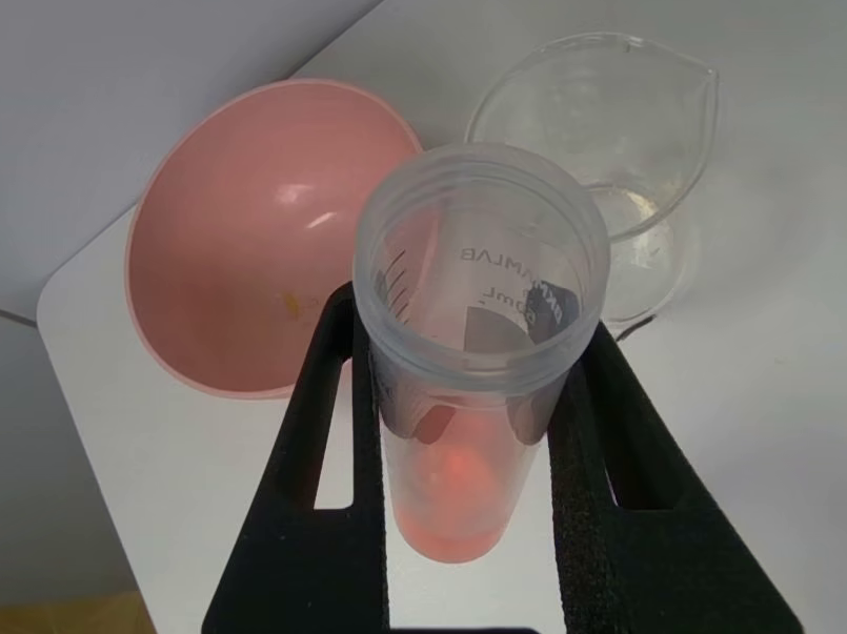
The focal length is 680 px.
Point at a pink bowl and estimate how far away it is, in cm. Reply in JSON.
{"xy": [265, 181], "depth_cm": 35.5}
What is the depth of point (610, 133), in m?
0.285
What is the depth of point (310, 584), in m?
0.071
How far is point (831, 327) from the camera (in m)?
0.281
